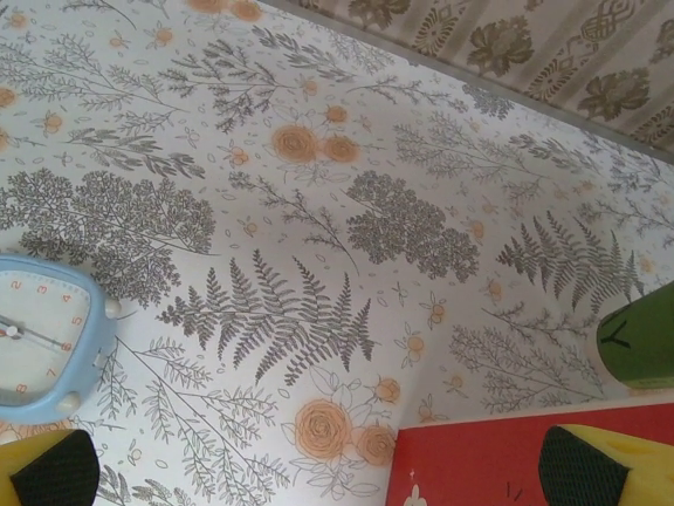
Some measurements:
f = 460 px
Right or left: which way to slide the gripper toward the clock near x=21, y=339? left
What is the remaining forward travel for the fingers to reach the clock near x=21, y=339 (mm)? ~151 mm
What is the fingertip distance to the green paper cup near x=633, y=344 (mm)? ~351 mm
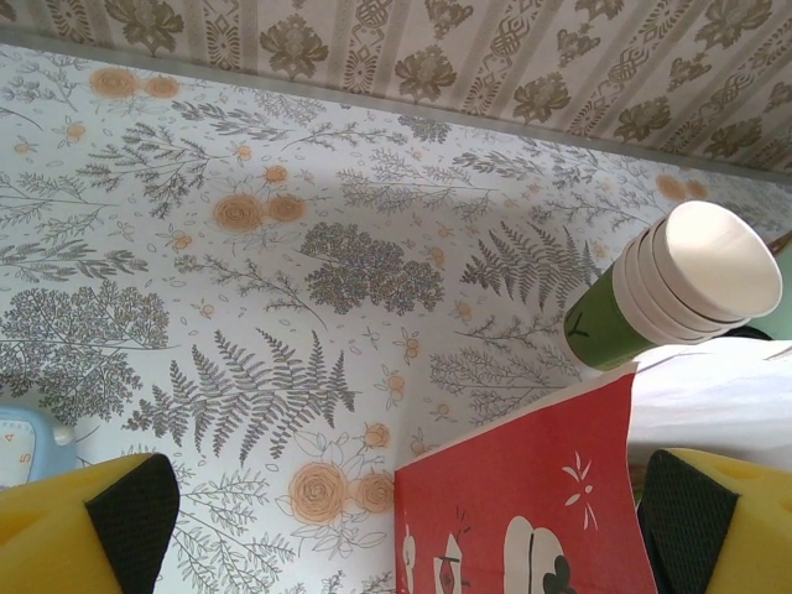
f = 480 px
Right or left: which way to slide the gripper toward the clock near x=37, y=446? left
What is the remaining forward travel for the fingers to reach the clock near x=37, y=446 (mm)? ~132 mm
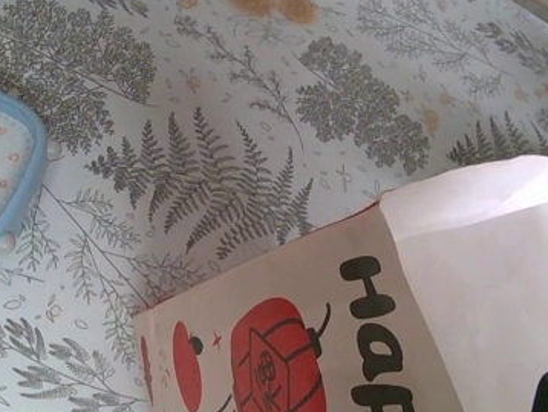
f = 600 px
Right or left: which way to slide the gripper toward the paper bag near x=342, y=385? right
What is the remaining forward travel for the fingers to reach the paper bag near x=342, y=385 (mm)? ~36 mm
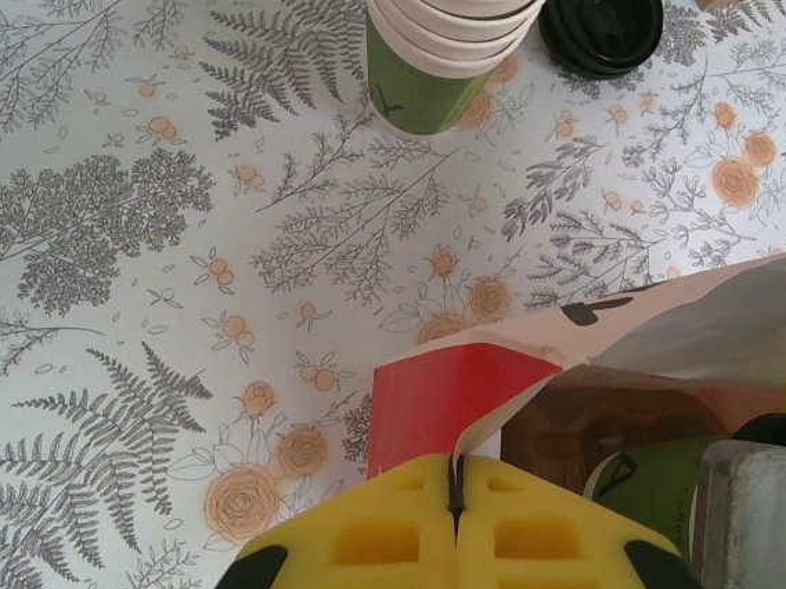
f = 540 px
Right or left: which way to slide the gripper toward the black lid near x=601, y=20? right
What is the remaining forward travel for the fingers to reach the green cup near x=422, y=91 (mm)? ~237 mm
